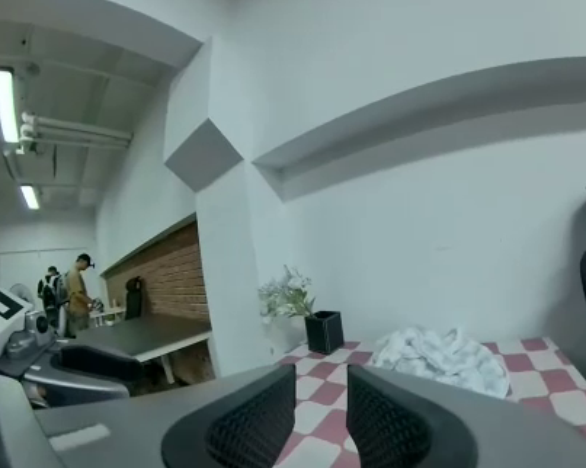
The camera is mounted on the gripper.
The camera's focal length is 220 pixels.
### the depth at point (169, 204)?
147.1 centimeters.

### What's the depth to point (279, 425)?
7.5 centimeters.

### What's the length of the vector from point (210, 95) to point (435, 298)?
107.4 centimeters.

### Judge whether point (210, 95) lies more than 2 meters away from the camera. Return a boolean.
False

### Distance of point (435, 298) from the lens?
56.9 centimeters.

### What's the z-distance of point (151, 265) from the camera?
211.5 centimeters.

